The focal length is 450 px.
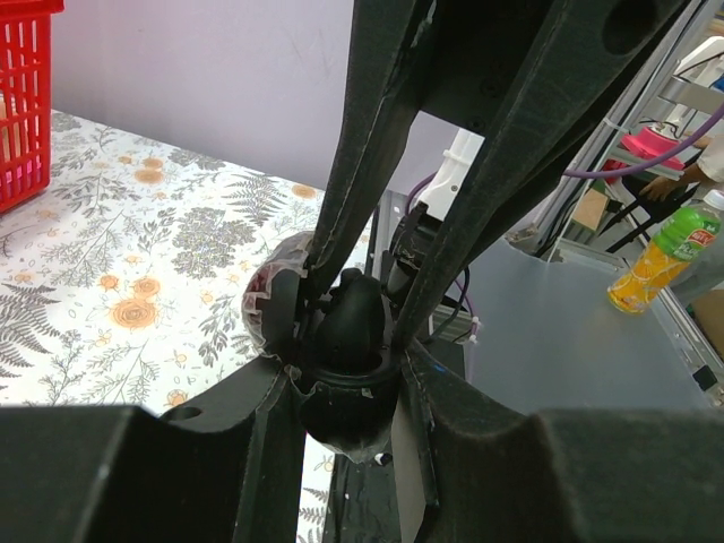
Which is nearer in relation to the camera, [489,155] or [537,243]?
[489,155]

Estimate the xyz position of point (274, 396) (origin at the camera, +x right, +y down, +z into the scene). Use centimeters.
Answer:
(-1.5, 2.3, 8.4)

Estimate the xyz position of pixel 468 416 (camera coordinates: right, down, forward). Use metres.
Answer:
(0.019, 0.023, 0.072)

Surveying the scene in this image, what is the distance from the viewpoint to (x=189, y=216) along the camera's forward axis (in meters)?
0.614

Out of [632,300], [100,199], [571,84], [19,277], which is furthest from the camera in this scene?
[632,300]

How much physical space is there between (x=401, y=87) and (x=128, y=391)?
0.392 metres

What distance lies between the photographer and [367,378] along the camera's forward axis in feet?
0.309

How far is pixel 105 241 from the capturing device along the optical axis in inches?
20.93

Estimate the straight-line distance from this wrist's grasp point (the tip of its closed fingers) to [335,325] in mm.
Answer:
45

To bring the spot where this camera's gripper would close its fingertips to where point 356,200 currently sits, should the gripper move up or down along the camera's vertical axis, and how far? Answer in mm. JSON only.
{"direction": "up", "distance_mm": 37}

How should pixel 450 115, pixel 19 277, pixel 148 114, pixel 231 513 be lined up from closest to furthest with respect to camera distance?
pixel 231 513 < pixel 450 115 < pixel 19 277 < pixel 148 114

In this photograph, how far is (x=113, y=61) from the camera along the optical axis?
716 millimetres

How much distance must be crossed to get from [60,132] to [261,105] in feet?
1.033

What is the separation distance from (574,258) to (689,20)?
393 millimetres

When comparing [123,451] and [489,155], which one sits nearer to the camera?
[123,451]

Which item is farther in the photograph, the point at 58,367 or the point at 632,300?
the point at 632,300

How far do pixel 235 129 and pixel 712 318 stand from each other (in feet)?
6.628

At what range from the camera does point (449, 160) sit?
1.525 ft

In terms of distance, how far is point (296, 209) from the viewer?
2.291 feet

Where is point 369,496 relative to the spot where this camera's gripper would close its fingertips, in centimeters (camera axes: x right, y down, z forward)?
(1.6, 17.5, 23.8)

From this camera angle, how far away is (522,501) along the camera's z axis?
1.29 inches

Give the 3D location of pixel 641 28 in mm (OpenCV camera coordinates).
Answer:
(53, -45, 81)

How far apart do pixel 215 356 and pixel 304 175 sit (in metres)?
0.444

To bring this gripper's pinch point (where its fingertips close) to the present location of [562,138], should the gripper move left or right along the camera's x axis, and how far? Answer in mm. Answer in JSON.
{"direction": "right", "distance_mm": 48}

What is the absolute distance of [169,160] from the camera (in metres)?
0.709

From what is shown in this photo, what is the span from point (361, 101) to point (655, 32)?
5.7 centimetres

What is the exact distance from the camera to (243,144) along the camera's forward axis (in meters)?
0.780
